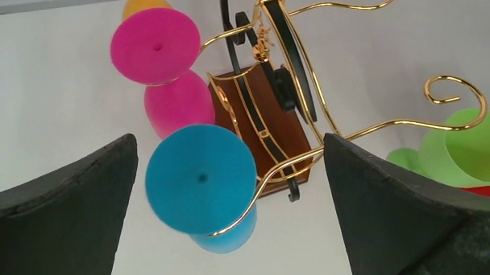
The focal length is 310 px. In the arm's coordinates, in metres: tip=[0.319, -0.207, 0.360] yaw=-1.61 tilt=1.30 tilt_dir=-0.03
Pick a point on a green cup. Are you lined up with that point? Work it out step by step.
Green cup: at (450, 164)
Going straight down, the gripper lands at: (233, 171)
Offset right in the image ≈ 0.228 m
Offset up in the image ≈ 0.029 m
Image right, in the arm's axes = (cos(yaw), sin(yaw)) = (cos(-1.61), sin(-1.61)) = (-0.039, -0.999)
Image up, in the arm's axes = (-sin(yaw), cos(yaw)) = (0.999, -0.039)
Move = offset right * image right + offset up * image up = 0.228 * (-0.039, -0.999) + 0.029 * (0.999, -0.039) = (0.020, -0.229) m
Target = tip + move = (0.319, -0.207) + (0.020, -0.229) = (0.339, -0.436) m
Length of the move = sqrt(0.020^2 + (-0.229)^2) = 0.230 m
Lined up (within 0.02 m)? 0.230 >= 0.02, so no
